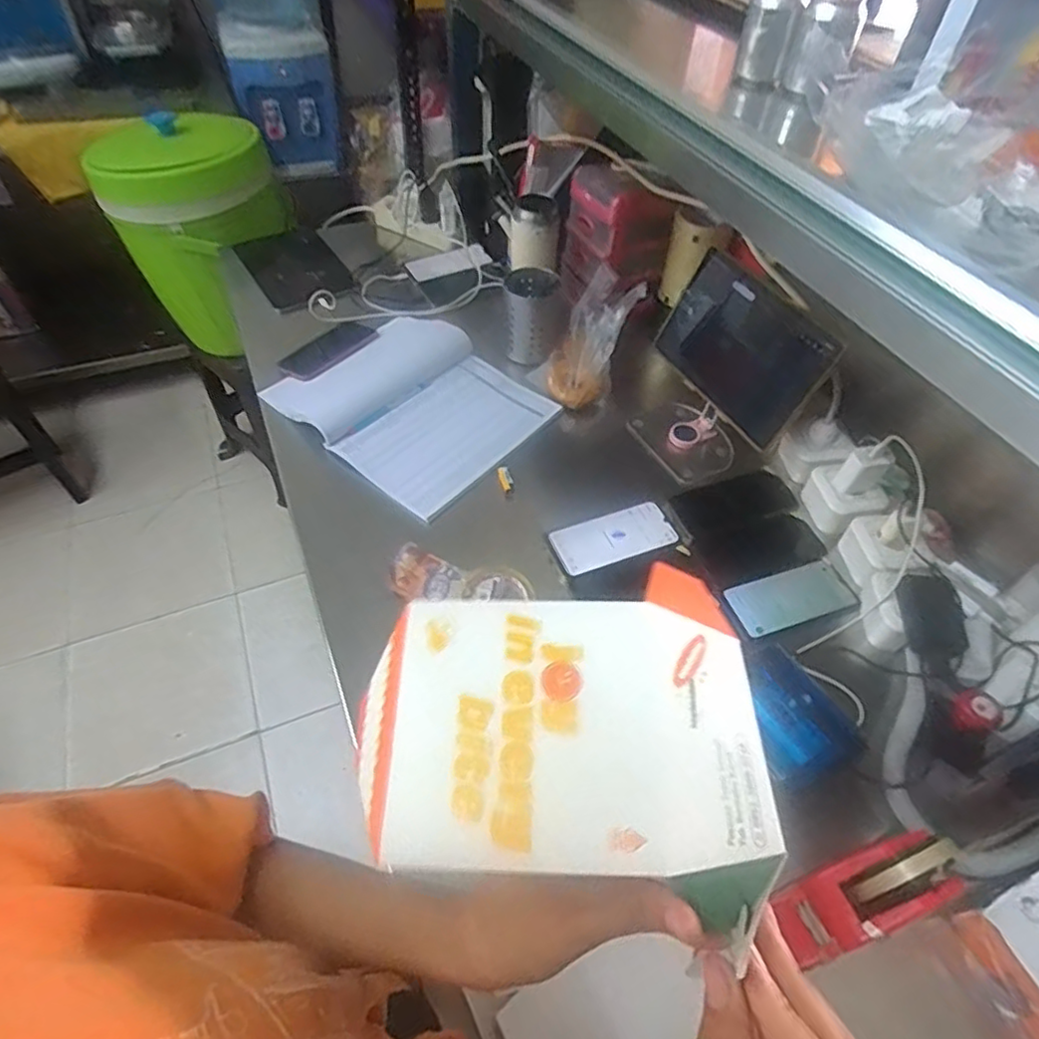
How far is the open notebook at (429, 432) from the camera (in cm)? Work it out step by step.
Edges: (260, 394), (560, 408)
Actual size across the view ≈ 46.1 cm
Apparent size = √((560 − 260)² + (408 − 394)²) = 300 px
Focal length ≈ 630 px
Depth = focal length × actual size / apparent size = 630 × 46.1 / 300 = 96.8 cm
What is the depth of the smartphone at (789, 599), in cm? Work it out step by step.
Edges: (734, 617), (846, 582)
Actual size across the view ≈ 14.4 cm
Apparent size = √((846 − 734)² + (617 − 582)²) = 117 px
Depth = focal length × actual size / apparent size = 630 × 14.4 / 117 = 77.5 cm
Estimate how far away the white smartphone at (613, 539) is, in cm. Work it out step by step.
Edges: (555, 556), (667, 520)
Actual size across the view ≈ 15.6 cm
Apparent size = √((667 − 555)² + (556 − 520)²) = 118 px
Depth = focal length × actual size / apparent size = 630 × 15.6 / 118 = 83.3 cm
